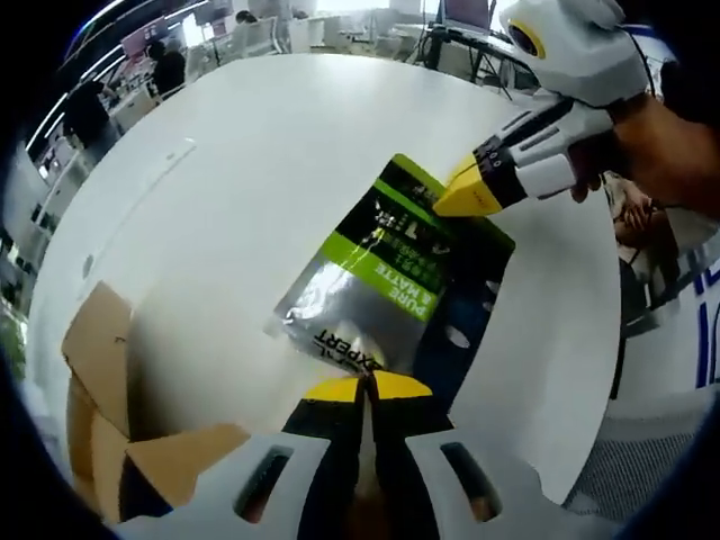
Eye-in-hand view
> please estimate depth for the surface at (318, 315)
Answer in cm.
12.6
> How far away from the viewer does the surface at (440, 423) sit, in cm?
6.1
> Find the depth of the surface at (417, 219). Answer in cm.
15.2
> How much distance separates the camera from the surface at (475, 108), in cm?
28.5
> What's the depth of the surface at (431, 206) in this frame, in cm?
15.5
